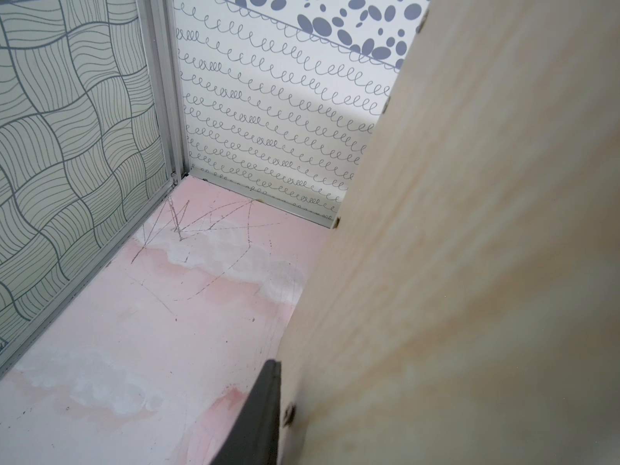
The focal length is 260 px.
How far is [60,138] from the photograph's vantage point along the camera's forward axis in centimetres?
28.8

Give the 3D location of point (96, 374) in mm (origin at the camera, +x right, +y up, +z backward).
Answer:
(-227, -142, -280)

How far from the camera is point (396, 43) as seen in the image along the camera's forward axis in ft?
1.034

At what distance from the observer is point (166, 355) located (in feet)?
1.003

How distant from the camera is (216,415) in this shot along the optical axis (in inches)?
11.15

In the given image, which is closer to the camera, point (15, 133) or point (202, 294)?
point (15, 133)

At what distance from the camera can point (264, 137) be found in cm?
44.3

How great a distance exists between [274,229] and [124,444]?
30.4cm

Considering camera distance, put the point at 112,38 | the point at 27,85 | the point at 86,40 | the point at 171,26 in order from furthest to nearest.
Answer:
the point at 171,26, the point at 112,38, the point at 86,40, the point at 27,85

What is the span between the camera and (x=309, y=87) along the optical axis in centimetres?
37.3

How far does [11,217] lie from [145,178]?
20.2 cm

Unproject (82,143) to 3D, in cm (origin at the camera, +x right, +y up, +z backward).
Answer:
(-27.8, 10.2, -31.6)

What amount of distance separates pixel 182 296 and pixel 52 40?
0.285m

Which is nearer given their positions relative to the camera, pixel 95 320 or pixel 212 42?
pixel 95 320

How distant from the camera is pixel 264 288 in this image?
0.385 m

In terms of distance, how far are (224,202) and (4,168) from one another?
0.260 meters

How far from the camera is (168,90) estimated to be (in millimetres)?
397

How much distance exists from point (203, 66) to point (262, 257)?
0.286m

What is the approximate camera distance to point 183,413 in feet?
0.913

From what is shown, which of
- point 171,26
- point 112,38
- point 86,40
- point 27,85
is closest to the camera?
point 27,85

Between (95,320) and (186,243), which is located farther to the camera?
(186,243)

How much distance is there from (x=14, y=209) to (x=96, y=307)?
127mm

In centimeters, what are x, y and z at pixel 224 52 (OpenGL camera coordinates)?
(-12.2, 24.1, -36.7)
